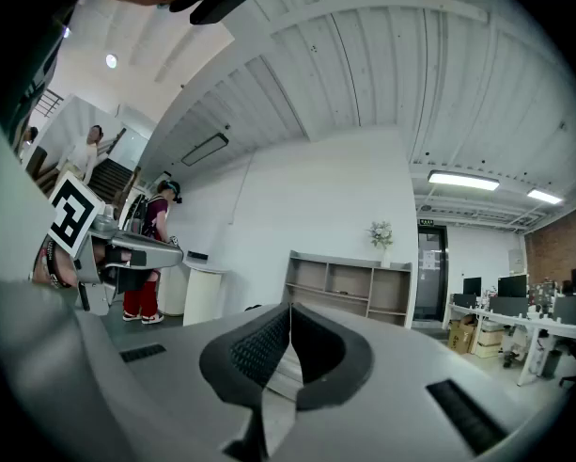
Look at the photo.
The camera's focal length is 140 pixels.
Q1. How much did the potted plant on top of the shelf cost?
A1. I can't tell the plant's price from the photo.

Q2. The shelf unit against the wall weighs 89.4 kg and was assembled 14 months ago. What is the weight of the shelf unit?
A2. The shelf unit weighs 89.4 kg.

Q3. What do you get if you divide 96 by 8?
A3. It's 12.

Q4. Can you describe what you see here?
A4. My gripper is over a grey surface in a white-walled office with a low shelf unit, a plant, desks with monitors on the right, and a person in red trousers on the left.

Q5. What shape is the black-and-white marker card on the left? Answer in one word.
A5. Square

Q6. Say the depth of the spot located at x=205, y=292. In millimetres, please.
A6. The depth is 1204 mm.

